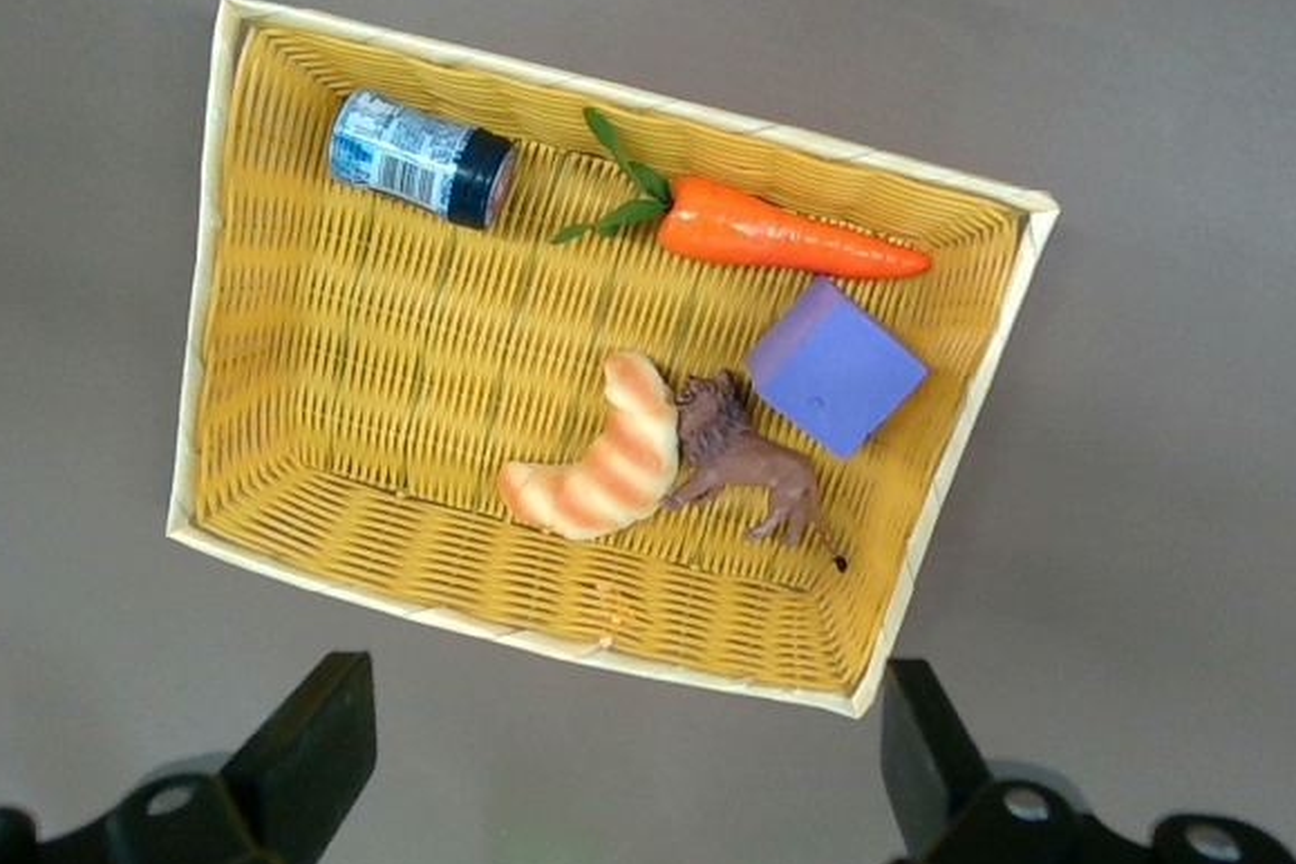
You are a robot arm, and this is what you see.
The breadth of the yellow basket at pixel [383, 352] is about 0.381 m.
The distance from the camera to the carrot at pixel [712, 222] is 0.426 m.
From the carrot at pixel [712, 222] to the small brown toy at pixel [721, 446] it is 0.119 m.
